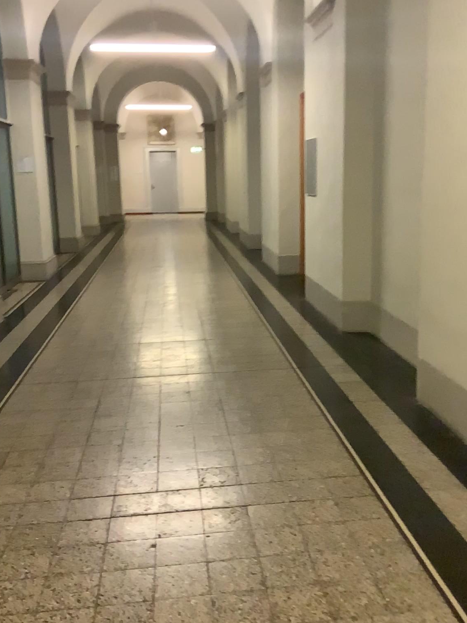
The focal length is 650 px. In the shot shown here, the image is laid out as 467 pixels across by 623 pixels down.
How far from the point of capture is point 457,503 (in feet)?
9.52

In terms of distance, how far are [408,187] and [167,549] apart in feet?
11.0

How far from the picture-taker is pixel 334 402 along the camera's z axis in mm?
4233

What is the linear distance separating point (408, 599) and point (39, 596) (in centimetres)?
130

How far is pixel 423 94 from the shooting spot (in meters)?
4.42

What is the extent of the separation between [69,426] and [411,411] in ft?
6.77

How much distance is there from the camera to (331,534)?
2717mm

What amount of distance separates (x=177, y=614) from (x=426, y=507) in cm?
123

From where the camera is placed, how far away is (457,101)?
3409 mm

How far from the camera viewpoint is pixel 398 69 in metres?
4.72

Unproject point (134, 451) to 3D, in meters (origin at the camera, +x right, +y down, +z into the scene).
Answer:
(-0.53, 0.75, 3.56)

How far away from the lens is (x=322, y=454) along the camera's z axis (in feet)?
11.4

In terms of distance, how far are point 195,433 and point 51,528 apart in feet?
3.72

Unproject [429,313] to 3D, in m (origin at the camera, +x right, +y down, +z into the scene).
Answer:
(1.25, 0.01, 4.12)

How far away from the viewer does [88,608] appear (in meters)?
2.31

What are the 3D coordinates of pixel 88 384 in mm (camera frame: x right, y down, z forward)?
(-1023, 509, 4675)

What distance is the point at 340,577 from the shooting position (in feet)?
7.97
